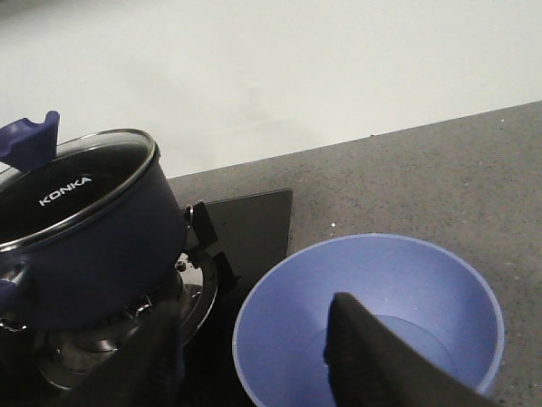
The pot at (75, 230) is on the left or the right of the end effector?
Left
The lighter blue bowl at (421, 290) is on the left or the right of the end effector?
Right
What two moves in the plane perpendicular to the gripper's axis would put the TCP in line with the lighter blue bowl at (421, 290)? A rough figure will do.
Right 11 centimeters / down 9 centimeters
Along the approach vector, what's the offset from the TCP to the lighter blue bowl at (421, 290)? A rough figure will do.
16 centimeters
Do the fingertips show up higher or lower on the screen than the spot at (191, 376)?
Higher
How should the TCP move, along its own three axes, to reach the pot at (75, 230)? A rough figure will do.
Left 12 centimeters / down 5 centimeters / forward 17 centimeters
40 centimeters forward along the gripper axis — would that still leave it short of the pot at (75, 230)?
No
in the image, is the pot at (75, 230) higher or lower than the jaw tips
Higher
